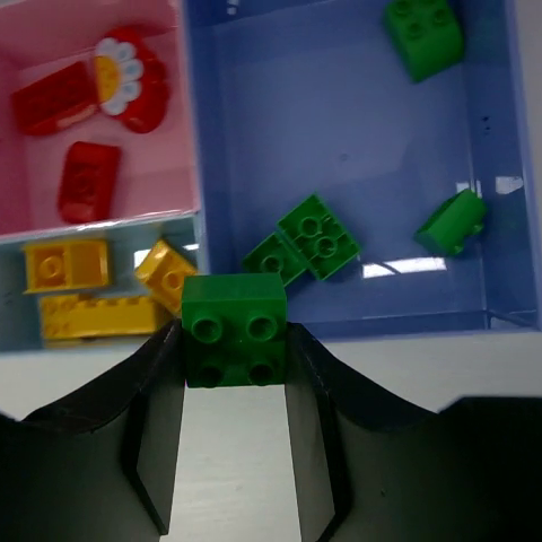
**Question:** With a horizontal ruler's zero at the left edge of the photo, which has the larger reading, the green brick at <312, 228> or the yellow-orange lego at <164, 270>?
Options: the green brick | the yellow-orange lego
**Answer:** the green brick

**Question:** Which way should I push the green brick at <312, 228> to get it farther from the red lego at <92, 163>: right or left, from the camera's view?
Options: left | right
**Answer:** right

**Question:** Zoomed in at the bottom of this image and scrolling up, which of the yellow-orange lego at <164, 270> or the red lego at <92, 163> comes into view first?
Options: the red lego | the yellow-orange lego
**Answer:** the yellow-orange lego

**Question:** After rotating the image 180 degrees, would the yellow-orange lego at <164, 270> be shown higher than the red lego at <92, 163>?
Options: no | yes
**Answer:** yes

